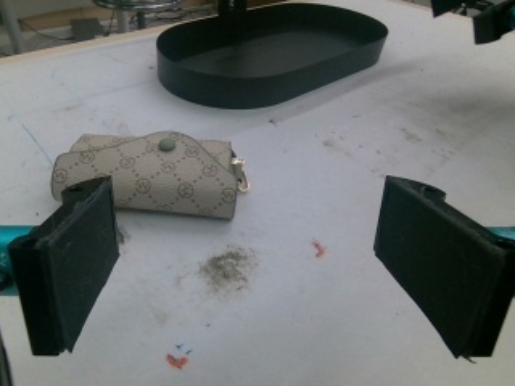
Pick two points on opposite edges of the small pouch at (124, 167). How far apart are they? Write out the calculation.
Actual span: about 11.8 cm
Edges: (56, 161), (245, 179)
Span in pixels = sqrt((245 - 56)^2 + (179 - 161)^2) = 190 px
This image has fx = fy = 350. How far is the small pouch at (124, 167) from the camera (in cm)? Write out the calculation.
Depth = focal length * actual span / span in pixels = 350 * 11.8 / 190 = 21.7 cm
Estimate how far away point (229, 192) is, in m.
0.20
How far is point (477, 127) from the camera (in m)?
0.31
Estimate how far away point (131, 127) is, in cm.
28.5
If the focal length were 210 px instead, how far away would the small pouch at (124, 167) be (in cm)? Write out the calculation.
Depth = focal length * actual span / span in pixels = 210 * 11.8 / 190 = 13.0 cm
